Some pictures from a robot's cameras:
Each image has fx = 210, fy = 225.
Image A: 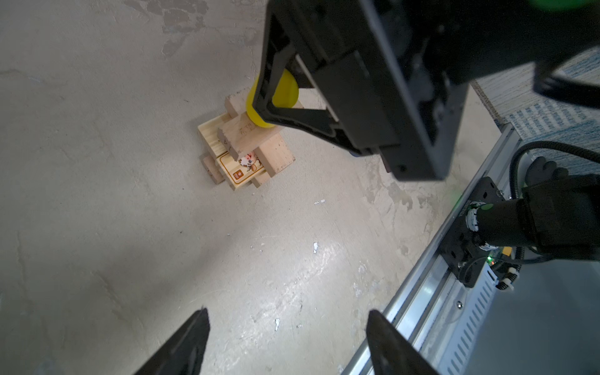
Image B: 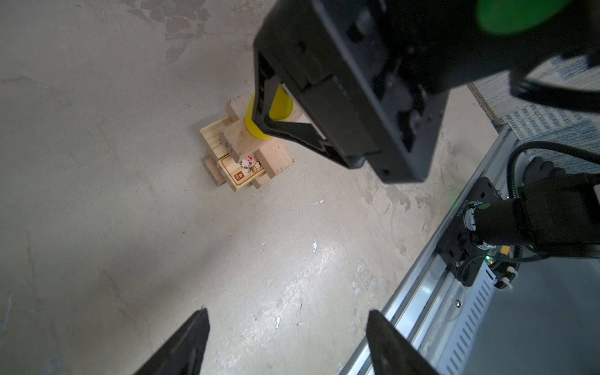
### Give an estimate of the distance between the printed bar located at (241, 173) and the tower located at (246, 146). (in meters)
0.031 m

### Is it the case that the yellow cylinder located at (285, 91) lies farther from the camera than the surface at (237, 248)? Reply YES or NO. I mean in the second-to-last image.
NO

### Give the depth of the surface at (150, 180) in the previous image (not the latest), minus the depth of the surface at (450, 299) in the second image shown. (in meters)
-0.100 m

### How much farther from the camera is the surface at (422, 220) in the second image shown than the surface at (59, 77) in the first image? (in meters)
0.129 m

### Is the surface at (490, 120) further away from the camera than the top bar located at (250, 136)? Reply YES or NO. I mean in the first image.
YES

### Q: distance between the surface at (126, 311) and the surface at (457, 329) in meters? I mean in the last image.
0.391 m

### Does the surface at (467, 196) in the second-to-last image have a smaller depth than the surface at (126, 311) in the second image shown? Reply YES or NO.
NO

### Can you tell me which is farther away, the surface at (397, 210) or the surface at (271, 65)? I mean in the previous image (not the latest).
the surface at (397, 210)

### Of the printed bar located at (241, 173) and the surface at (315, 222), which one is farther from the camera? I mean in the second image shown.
the surface at (315, 222)

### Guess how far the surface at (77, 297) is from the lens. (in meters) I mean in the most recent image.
0.163 m

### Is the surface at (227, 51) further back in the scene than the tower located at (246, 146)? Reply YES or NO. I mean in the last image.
YES

